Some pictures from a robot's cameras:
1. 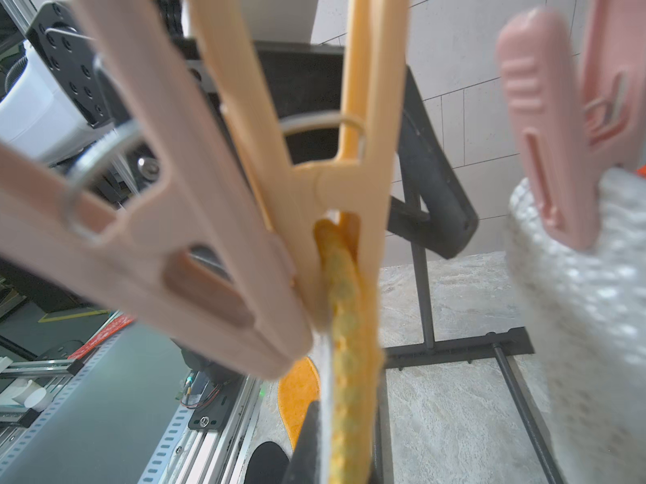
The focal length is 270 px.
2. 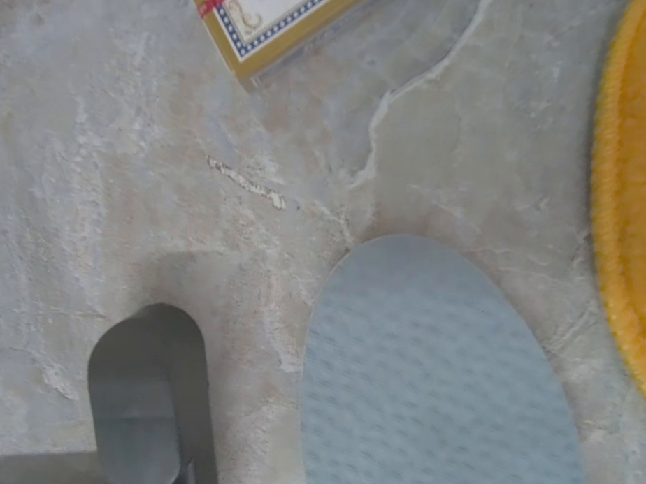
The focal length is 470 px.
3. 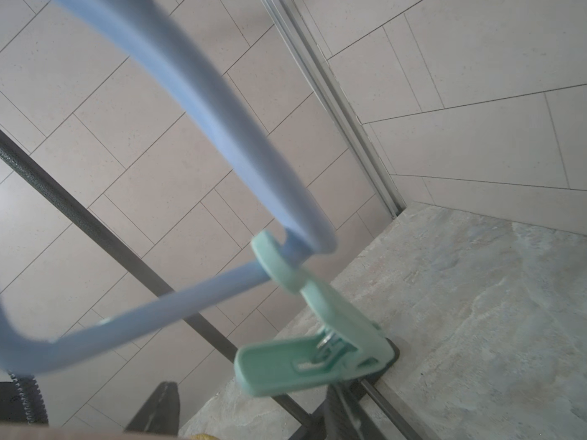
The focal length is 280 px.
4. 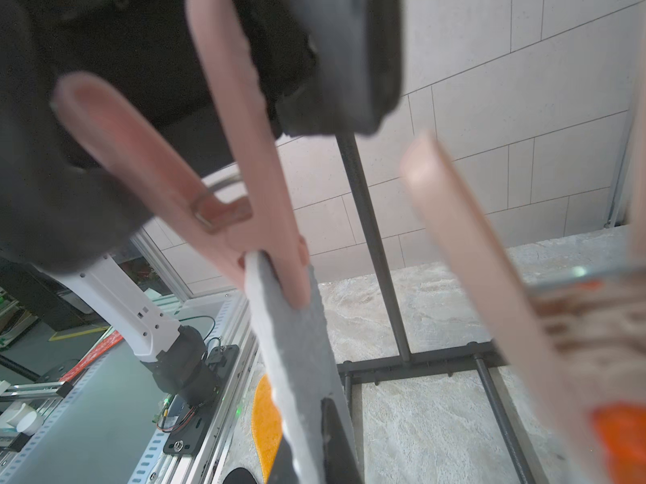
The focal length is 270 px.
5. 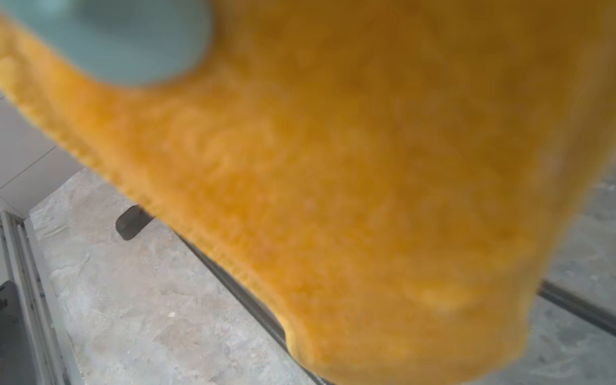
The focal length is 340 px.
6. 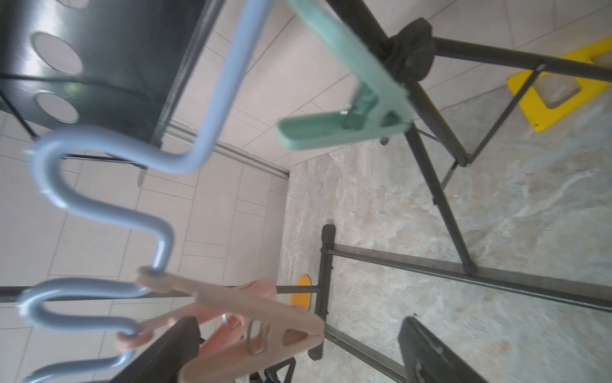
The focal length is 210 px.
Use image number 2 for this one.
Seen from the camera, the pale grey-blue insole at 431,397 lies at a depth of 15.5 centimetres.
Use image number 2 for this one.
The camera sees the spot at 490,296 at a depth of 15.2 centimetres.
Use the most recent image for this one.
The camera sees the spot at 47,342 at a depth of 45.1 centimetres.
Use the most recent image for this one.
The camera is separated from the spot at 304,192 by 72.7 centimetres.
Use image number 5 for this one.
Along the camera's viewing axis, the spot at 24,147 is 58.1 centimetres out.
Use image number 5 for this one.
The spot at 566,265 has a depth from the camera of 37.6 centimetres.
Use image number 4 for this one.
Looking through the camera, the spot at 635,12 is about 40.0 centimetres away.
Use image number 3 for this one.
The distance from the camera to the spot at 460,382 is 36.1 centimetres.
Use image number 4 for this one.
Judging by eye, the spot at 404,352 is 39.3 centimetres from the camera.
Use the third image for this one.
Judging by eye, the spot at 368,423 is 7.4 centimetres from the camera.
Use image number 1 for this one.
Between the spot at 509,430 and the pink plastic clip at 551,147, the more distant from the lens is the spot at 509,430.
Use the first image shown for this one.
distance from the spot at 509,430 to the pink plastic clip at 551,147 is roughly 39.6 centimetres
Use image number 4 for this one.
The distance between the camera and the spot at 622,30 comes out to 41.0 centimetres.
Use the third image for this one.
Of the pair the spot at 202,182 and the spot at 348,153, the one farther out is the spot at 348,153.
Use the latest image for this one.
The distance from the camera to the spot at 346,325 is 50.7 centimetres.
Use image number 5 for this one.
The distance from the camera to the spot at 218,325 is 38.1 centimetres.
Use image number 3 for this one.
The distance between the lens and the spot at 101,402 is 55.2 centimetres.
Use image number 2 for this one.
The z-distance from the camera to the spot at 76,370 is 15.9 centimetres.
